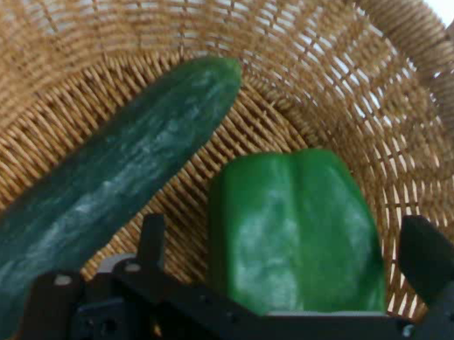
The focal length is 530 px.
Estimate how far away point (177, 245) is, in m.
0.250
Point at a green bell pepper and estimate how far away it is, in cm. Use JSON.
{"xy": [296, 213], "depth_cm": 19.6}
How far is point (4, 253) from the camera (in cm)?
18.8
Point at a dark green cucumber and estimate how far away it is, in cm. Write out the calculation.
Position in the image: (104, 187)
Endpoints: (47, 175), (109, 240)
Span in pixels = sqrt((109 - 47)**2 + (240 - 175)**2) = 90 px
Actual span ~ 3.6 cm
Depth = focal length * actual span / span in pixels = 530 * 3.6 / 90 = 21.2 cm
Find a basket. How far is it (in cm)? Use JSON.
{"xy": [87, 56], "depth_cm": 27.2}
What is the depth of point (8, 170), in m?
0.258
